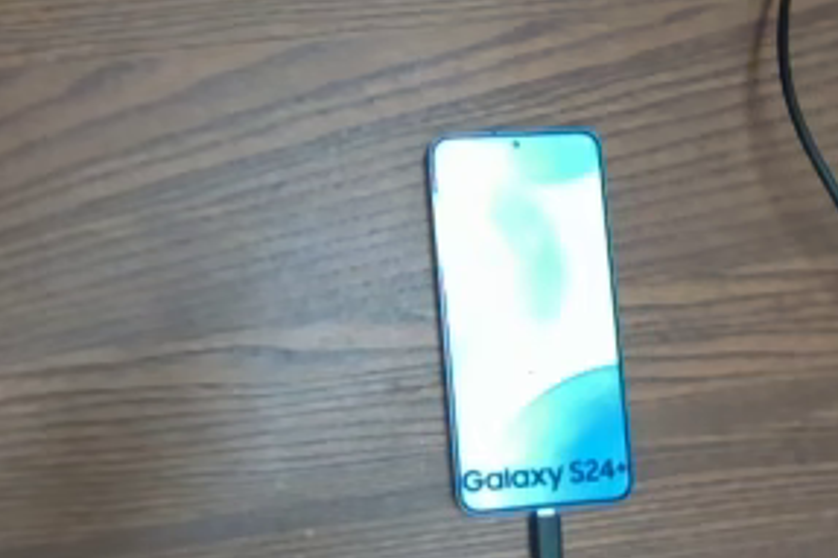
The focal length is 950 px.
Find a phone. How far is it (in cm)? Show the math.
Position in the image: (518, 182)
Edges: (514, 136), (546, 506)
Size in the image = sqrt((546 - 514)**2 + (506 - 136)**2) = 371 px
Physical size ~ 15.5 cm
Depth = focal length * physical size / size in the image = 950 * 15.5 / 371 = 39.7 cm
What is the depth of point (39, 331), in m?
0.382
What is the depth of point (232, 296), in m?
0.392
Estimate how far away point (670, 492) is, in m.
0.407
